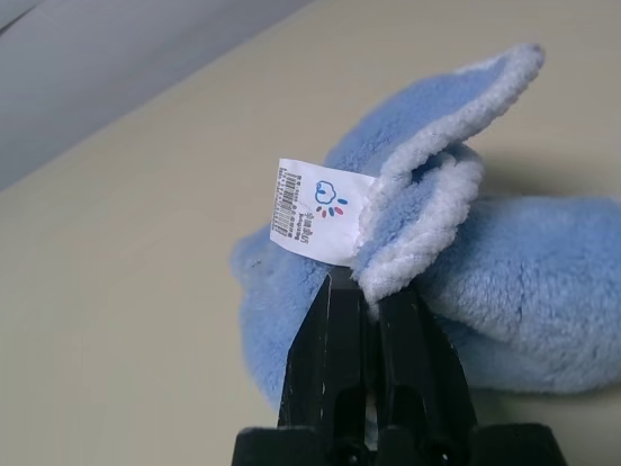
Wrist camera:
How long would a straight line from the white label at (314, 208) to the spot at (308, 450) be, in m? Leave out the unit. 0.079
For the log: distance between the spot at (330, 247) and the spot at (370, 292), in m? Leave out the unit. 0.029
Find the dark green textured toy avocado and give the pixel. dark green textured toy avocado not visible
